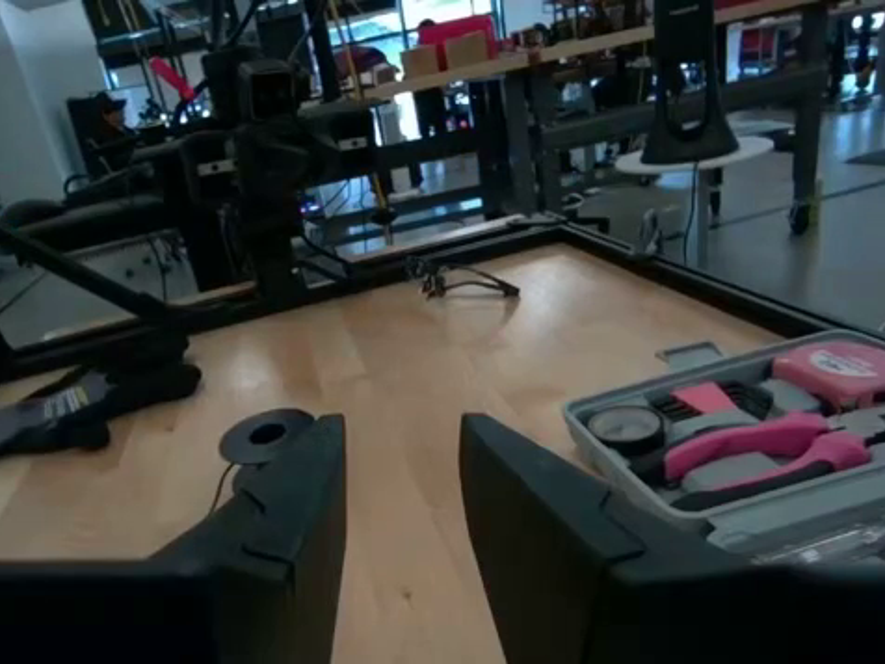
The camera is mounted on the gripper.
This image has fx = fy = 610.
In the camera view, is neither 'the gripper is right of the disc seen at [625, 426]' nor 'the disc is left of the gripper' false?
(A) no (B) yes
A

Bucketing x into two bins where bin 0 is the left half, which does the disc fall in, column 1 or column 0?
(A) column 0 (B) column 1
B

